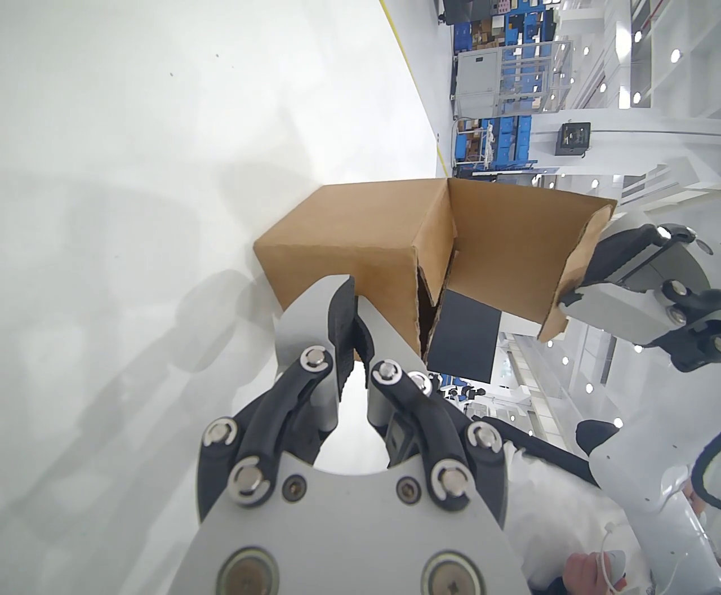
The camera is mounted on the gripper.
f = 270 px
spatial distance the surface at (616, 82) to the surface at (566, 185)	2.43 m
the surface at (494, 163) observed depth	6.20 m
which farther the surface at (446, 120) or the surface at (616, 82)	the surface at (616, 82)
the surface at (497, 72) distance from lens	4.42 m
camera depth of the surface at (483, 324)	1.06 m
measured depth of the surface at (566, 185)	6.90 m
